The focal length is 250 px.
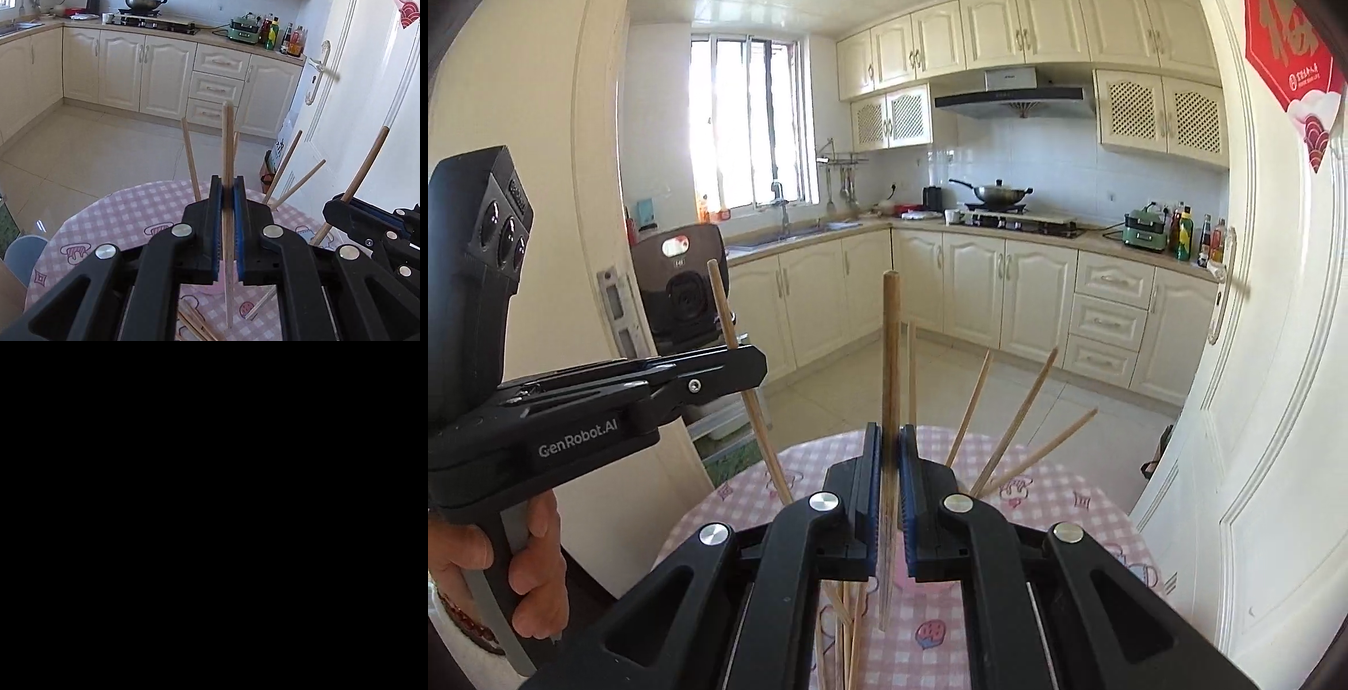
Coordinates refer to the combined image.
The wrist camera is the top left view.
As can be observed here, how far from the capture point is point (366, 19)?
0.492m

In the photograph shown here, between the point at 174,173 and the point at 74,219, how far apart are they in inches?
48.00

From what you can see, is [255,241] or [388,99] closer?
[255,241]

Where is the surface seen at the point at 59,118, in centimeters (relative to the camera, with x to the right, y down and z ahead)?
(-129.6, -38.3, 180.0)

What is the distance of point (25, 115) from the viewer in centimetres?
146.1

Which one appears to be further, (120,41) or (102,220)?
(120,41)

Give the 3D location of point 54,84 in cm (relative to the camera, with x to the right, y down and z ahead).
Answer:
(-135.7, -65.6, 172.3)

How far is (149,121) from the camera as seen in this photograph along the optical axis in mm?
2014

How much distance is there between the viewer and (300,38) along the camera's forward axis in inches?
63.14

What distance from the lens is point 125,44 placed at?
1.611m

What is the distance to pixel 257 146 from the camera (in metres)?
2.003

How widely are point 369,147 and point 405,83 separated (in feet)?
0.625

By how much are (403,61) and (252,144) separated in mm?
1631

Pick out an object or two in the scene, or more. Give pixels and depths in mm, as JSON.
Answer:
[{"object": "table", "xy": [130, 215], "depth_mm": 428}]

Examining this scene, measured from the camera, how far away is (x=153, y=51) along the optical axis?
5.380 ft

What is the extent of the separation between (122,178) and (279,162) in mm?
949

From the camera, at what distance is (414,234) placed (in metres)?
0.118

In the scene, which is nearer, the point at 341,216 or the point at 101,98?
the point at 341,216
